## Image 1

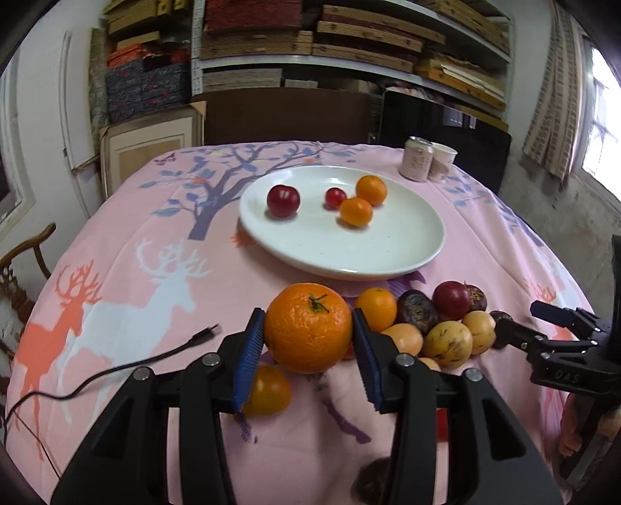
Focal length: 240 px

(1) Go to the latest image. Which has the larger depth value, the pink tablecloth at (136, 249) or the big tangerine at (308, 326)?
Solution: The pink tablecloth
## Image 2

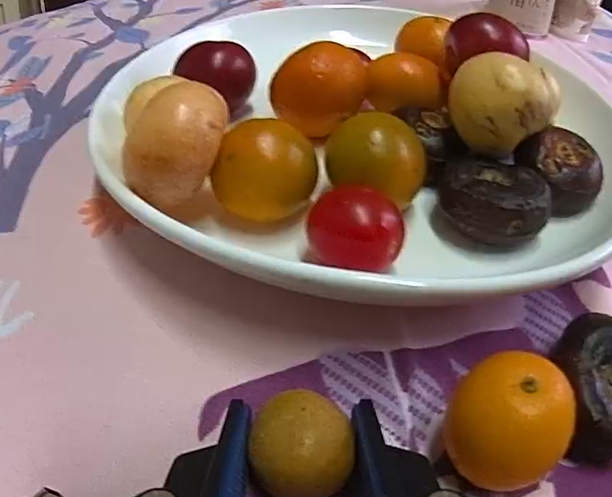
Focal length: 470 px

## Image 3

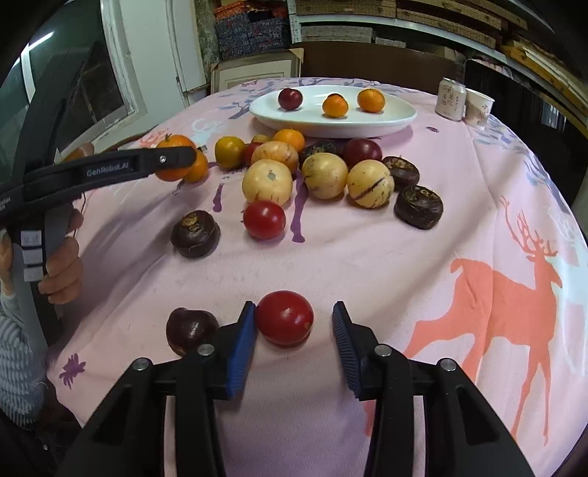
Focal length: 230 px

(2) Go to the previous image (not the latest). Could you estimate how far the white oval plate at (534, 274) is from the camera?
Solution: 11.7 cm
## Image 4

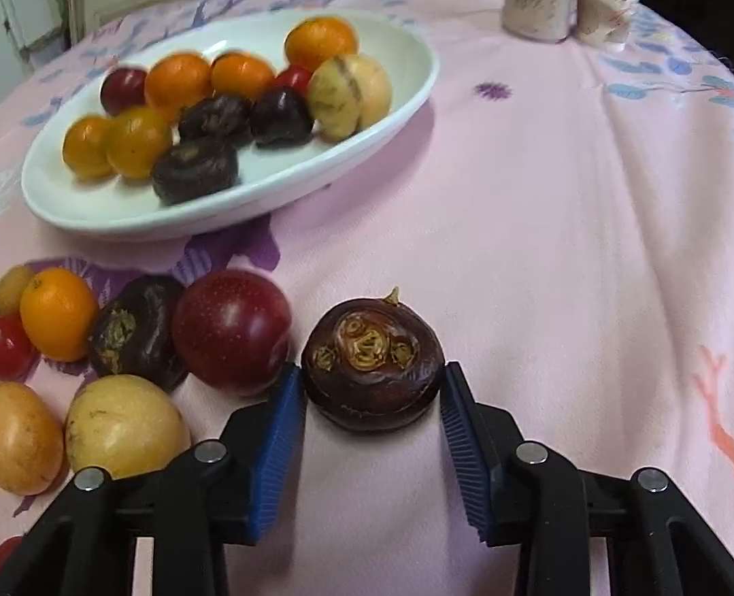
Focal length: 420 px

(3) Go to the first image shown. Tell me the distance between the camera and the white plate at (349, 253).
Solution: 25.5 cm
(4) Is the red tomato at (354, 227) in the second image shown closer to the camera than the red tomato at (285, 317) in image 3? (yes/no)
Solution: No
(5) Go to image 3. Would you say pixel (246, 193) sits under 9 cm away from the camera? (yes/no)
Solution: No
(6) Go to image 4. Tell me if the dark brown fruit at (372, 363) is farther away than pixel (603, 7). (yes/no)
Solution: No
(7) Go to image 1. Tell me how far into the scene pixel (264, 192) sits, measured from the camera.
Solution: 31.8 cm
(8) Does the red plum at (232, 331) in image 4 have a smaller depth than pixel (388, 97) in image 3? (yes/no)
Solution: Yes
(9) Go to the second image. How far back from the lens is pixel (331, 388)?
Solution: 13.6 cm
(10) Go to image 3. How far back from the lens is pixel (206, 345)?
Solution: 7.7 cm
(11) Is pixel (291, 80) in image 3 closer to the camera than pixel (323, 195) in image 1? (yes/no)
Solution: No
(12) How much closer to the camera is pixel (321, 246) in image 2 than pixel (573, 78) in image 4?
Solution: 11.7 cm
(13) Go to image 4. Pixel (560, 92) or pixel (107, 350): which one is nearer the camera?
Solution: Pixel (107, 350)
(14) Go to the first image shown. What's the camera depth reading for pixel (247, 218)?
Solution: 24.8 cm
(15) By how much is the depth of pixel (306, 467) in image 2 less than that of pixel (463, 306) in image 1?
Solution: 8.2 cm
